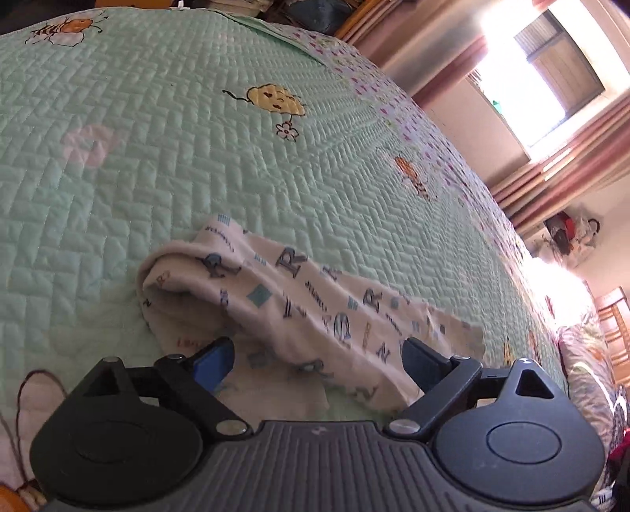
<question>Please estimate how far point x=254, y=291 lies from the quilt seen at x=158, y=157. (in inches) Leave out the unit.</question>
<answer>5.7</answer>
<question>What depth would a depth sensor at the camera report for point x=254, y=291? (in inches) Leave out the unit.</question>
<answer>6.0</answer>
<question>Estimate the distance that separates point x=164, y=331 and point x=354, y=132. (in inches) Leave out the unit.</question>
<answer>17.3</answer>
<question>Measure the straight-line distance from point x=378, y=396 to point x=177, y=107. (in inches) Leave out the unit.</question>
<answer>12.3</answer>
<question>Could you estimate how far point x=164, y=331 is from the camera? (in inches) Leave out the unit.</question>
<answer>5.7</answer>
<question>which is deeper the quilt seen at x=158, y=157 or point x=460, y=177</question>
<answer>point x=460, y=177</answer>
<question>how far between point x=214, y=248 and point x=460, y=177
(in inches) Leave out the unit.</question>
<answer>38.9</answer>
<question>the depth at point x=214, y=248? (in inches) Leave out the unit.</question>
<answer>6.0</answer>
